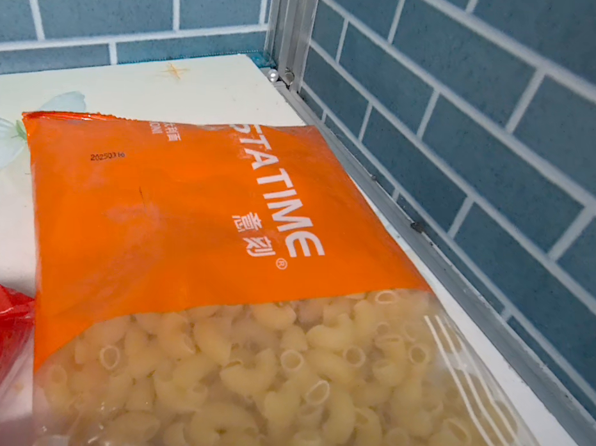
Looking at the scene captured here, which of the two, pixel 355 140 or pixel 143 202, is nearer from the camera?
pixel 143 202

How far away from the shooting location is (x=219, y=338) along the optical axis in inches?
5.66

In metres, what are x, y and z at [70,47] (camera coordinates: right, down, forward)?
(-0.207, -0.149, 0.379)

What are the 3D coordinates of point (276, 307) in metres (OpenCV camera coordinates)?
(-0.008, 0.030, 0.159)

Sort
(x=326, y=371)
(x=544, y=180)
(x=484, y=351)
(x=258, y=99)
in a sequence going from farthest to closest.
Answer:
(x=258, y=99) → (x=544, y=180) → (x=484, y=351) → (x=326, y=371)

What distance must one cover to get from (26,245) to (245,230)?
13.0cm

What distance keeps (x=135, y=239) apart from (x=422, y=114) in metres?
0.25

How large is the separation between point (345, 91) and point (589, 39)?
0.666 feet

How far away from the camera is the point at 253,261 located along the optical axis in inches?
6.70

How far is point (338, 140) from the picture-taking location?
44.2cm

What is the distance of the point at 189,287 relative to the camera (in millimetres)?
156

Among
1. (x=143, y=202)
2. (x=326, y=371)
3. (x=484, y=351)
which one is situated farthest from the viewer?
(x=484, y=351)

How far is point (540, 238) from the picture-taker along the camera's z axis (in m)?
0.29

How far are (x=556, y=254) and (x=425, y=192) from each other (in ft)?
0.34

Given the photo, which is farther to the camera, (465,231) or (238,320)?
(465,231)

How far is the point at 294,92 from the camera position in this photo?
1.488ft

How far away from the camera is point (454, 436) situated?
0.15 meters

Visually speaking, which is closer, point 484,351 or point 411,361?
point 411,361

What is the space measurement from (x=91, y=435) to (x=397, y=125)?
0.32 meters

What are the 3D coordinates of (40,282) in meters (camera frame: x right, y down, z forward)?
(-0.100, 0.021, 0.152)

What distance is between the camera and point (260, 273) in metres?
0.17

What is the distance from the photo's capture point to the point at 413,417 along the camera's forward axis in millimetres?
151

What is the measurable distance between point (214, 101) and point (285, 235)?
212 millimetres
